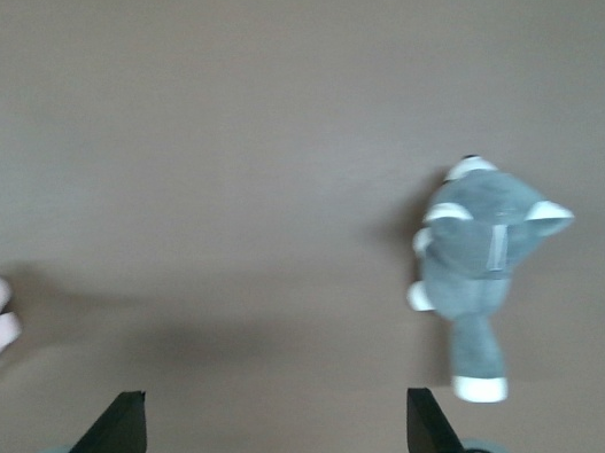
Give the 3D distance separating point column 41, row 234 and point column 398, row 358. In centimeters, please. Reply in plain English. In the real scene, point column 41, row 234 and point column 398, row 358 are separated by 51.8 centimeters, point to point.
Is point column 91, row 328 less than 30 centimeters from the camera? No
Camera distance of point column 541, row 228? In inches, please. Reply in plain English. The distance from the camera to point column 541, row 228 is 17.3 inches.
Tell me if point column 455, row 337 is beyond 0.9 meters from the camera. No
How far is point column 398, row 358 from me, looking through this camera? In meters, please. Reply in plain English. The distance between the lens and point column 398, row 358 is 0.598 meters.
